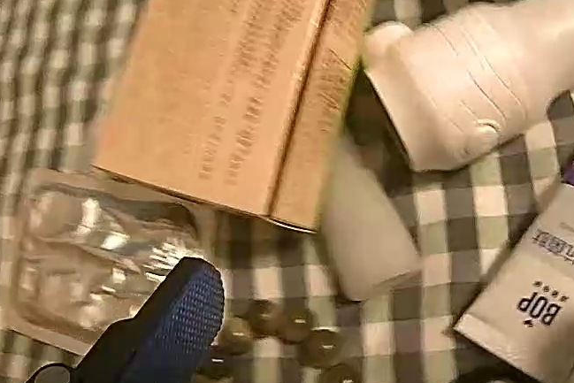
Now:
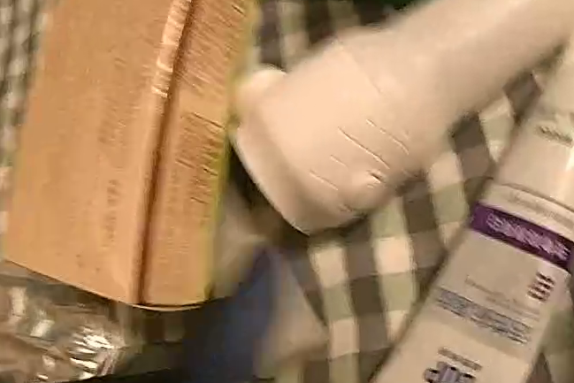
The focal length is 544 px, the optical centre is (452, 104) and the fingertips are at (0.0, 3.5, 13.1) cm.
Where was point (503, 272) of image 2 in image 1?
out of view
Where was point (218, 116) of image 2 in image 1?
[350, 58]
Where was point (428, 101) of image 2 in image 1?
[541, 72]
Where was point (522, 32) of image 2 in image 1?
out of view
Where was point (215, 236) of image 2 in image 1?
[330, 166]
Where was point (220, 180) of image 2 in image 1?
[341, 116]
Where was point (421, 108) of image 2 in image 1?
[535, 77]
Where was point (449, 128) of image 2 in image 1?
[551, 99]
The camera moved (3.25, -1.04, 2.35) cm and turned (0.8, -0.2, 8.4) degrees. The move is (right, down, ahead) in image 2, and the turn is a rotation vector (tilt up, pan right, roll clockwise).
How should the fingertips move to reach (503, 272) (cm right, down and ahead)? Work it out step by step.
In image 1: out of view, so can't triangulate
Depth ≈ 12.6 cm
Right of the camera = (x - centre x) * depth / focal length = (503 - 452) * 12.6 / 544 = 1.2 cm
Down from the camera = (y - centre y) * depth / focal length = (272 - 104) * 12.6 / 544 = 3.9 cm
From the fingertips = (right, down, depth) - fingertips = (1.2, 3.9, 12.6) - (0.0, 3.5, 13.1) = (1.2, 0.4, -0.5) cm
Between the fingers? yes
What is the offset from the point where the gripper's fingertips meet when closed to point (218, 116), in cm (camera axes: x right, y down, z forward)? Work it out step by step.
In image 1: (350, 58)
Lens distortion: too large to triangulate
Depth ≈ 13.9 cm
Right of the camera ≈ -6.4 cm
Down from the camera ≈ 0.3 cm
From the fingertips = (right, down, depth) - fingertips = (-6.4, 0.3, 13.9) - (0.0, 3.5, 13.1) = (-6.4, -3.2, 0.8) cm
Between the fingers? no
